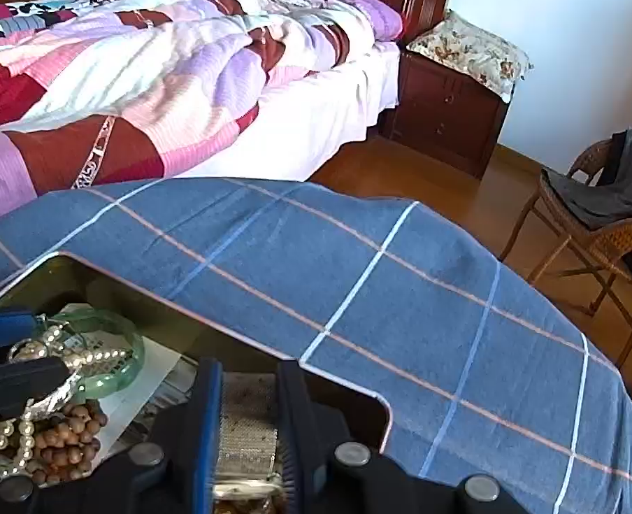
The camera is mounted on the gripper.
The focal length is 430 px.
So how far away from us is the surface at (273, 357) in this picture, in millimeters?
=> 187mm
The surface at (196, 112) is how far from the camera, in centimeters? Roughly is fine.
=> 65cm
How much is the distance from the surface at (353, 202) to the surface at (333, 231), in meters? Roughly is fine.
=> 0.05m
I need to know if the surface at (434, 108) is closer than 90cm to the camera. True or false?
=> false
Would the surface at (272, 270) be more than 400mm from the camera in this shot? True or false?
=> false
